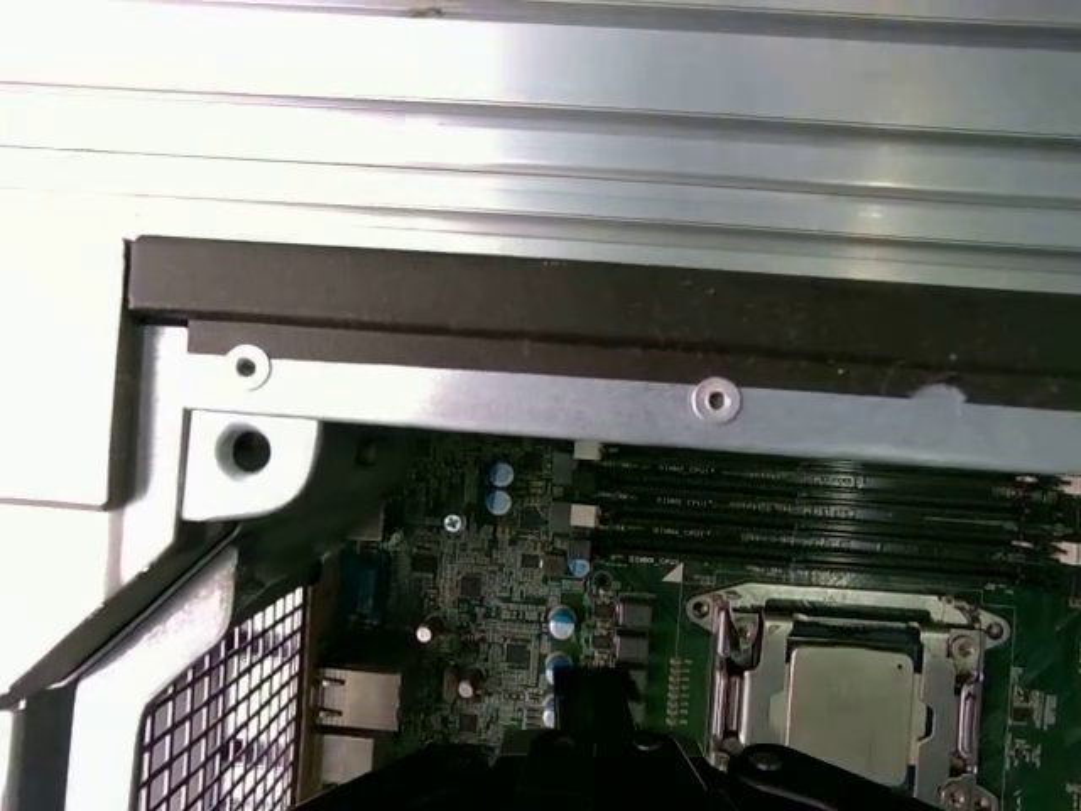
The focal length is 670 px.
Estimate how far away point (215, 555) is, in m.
0.087
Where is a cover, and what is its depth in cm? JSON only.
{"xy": [755, 668], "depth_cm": 20.9}
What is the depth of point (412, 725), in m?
0.219
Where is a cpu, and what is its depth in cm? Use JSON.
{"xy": [852, 691], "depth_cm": 20.6}
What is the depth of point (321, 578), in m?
0.192
